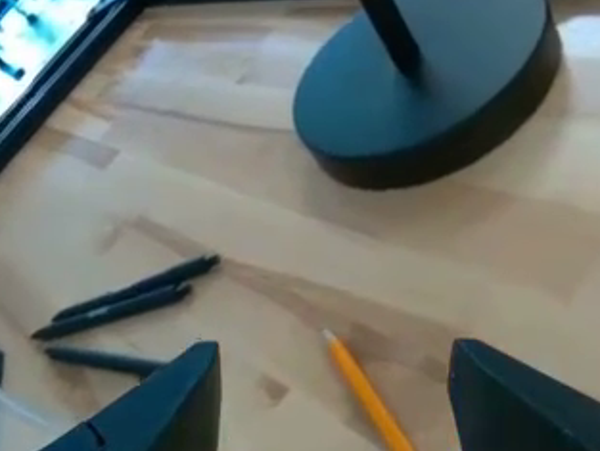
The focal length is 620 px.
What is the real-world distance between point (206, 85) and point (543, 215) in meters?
0.34

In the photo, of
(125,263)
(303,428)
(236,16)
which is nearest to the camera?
(303,428)

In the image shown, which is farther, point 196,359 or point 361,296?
point 361,296

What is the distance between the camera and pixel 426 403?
25.1 centimetres

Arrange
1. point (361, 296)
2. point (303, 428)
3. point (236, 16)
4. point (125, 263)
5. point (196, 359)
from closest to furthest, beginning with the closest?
point (196, 359) < point (303, 428) < point (361, 296) < point (125, 263) < point (236, 16)

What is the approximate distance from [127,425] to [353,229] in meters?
0.27

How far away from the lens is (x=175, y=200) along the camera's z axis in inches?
17.74

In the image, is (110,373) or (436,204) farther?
(110,373)

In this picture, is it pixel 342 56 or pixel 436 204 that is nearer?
pixel 436 204

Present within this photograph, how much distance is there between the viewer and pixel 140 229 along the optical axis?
45.4cm

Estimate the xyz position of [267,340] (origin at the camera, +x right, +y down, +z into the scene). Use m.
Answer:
(-0.017, 0.060, 0.320)

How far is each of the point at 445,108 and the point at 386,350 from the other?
0.405 feet

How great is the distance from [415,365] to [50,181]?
0.45 meters

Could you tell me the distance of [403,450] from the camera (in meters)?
0.24

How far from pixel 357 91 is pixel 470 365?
0.28 m

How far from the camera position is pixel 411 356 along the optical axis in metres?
0.27

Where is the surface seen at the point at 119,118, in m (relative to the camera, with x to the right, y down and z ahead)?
(-0.171, -0.101, 0.597)

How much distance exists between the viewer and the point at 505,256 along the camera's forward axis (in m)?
0.28

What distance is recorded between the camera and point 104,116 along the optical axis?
62.1 cm

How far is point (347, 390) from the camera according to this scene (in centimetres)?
27.5

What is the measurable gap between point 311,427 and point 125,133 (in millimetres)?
380

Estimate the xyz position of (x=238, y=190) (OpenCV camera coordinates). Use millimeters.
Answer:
(-41, -22, 416)

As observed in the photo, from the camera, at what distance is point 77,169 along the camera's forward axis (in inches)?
22.63
